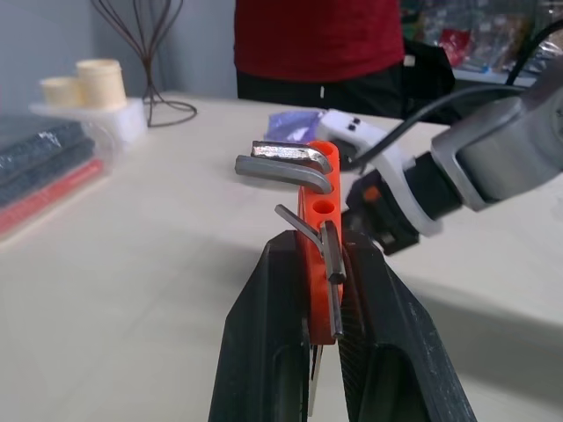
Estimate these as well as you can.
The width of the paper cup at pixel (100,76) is 54 millimetres.
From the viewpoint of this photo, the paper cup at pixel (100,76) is 472 millimetres away.
